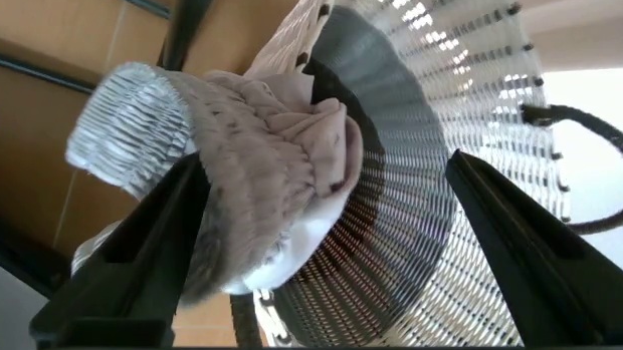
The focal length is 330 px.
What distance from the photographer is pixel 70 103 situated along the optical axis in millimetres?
480

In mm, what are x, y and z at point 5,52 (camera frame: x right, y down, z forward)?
(-412, -165, 425)

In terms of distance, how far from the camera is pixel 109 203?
0.550 m

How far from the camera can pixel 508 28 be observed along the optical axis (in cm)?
29.4

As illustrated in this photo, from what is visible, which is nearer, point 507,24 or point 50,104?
point 507,24

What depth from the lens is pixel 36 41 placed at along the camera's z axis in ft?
1.435

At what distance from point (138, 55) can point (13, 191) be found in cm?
28.5

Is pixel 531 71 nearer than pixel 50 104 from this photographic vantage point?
Yes

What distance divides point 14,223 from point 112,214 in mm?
134

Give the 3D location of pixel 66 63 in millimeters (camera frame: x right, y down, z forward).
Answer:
(-359, -164, 465)

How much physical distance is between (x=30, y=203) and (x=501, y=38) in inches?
26.58

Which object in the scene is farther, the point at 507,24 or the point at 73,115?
the point at 73,115

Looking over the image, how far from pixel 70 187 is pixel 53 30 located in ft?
0.775

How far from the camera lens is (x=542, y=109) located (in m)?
0.320

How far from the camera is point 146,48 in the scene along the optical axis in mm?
513

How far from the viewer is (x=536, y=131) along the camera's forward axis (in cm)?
33.3

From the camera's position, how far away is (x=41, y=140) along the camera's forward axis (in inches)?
19.05

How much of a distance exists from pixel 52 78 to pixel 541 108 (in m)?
0.622

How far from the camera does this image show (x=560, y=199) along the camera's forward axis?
0.337 m

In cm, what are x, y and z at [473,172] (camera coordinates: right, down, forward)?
(8.4, -0.1, 16.7)

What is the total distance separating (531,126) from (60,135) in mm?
636
